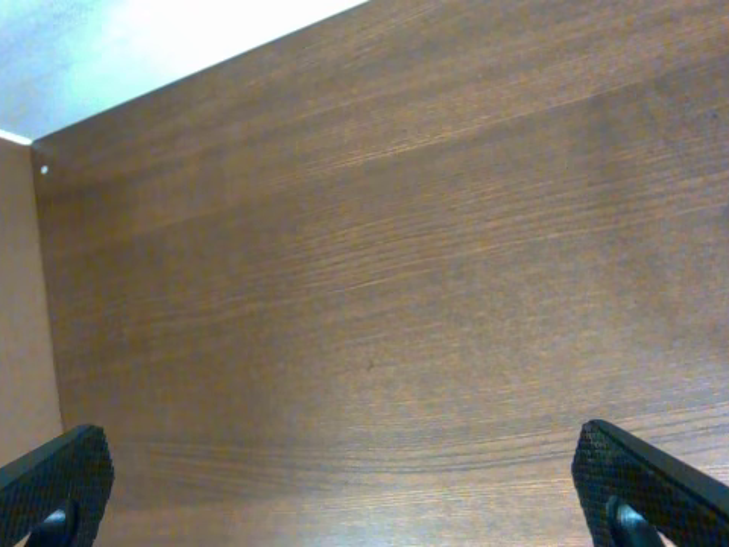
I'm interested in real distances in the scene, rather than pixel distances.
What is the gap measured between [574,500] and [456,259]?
0.204 m

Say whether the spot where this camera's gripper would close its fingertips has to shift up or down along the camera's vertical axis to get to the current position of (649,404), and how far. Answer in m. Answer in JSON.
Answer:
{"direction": "down", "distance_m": 0.062}

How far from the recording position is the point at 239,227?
47.5cm

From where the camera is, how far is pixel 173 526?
476 mm

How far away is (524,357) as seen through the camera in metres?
0.391

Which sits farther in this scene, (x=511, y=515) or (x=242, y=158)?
(x=242, y=158)

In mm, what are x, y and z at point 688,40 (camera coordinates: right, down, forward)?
(240, -173, 371)

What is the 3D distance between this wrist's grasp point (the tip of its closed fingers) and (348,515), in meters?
0.373

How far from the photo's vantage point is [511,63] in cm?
40.8

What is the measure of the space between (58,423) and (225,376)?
22.4 centimetres

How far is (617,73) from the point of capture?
384 millimetres

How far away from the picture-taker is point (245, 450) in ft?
1.503

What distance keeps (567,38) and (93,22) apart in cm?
39.1

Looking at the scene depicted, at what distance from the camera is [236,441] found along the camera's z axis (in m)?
0.462

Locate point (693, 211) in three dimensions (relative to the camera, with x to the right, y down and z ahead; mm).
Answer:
(237, -44, 363)

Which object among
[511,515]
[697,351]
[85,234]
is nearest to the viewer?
[697,351]

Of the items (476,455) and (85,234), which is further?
(85,234)

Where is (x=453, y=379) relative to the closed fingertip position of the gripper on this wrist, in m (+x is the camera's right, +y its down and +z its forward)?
(0.077, 0.052, 0.311)

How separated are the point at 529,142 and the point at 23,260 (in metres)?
0.537

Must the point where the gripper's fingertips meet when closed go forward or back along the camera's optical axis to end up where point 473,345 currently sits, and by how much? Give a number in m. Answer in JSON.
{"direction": "forward", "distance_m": 0.308}

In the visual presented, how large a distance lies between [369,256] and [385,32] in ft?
0.661

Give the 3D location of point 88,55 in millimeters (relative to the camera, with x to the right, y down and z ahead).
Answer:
(-255, -201, 443)

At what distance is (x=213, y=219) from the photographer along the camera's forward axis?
0.485 m

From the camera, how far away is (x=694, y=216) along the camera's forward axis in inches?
14.28

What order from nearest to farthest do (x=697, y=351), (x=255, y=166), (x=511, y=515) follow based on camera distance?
(x=697, y=351) → (x=511, y=515) → (x=255, y=166)

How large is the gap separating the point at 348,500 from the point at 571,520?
0.178 meters

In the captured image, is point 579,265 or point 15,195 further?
point 15,195
